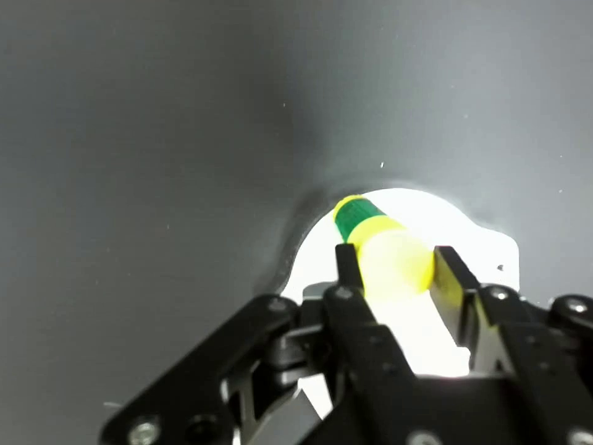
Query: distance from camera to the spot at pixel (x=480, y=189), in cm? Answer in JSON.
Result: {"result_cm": 33.0}
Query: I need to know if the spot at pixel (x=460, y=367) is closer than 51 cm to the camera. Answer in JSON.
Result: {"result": true}
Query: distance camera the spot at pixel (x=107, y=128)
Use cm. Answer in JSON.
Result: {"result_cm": 31.8}
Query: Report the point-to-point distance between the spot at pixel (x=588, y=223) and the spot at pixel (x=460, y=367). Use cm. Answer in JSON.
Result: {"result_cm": 14.8}
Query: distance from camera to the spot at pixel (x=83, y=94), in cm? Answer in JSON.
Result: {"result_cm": 31.3}
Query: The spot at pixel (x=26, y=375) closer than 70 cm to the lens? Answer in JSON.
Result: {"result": true}
